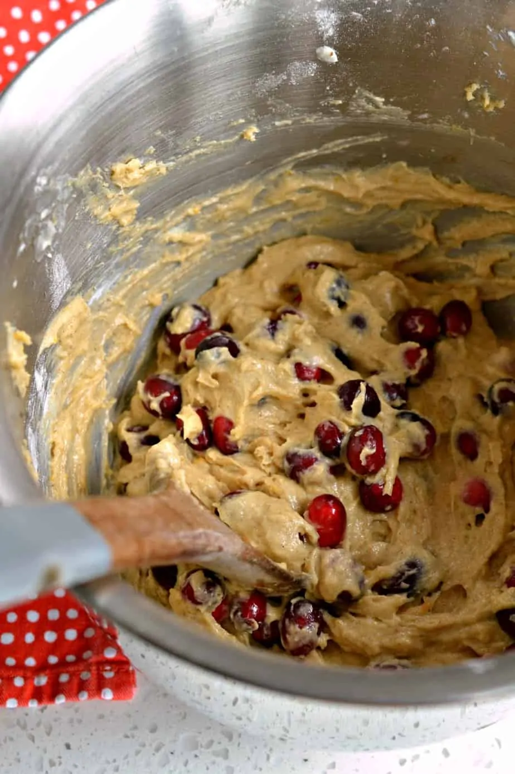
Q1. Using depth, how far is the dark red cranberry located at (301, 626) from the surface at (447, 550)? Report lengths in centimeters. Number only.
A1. 6.0

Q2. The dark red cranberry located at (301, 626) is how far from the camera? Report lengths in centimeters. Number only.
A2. 35.9

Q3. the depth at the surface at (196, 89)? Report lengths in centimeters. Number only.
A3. 37.3

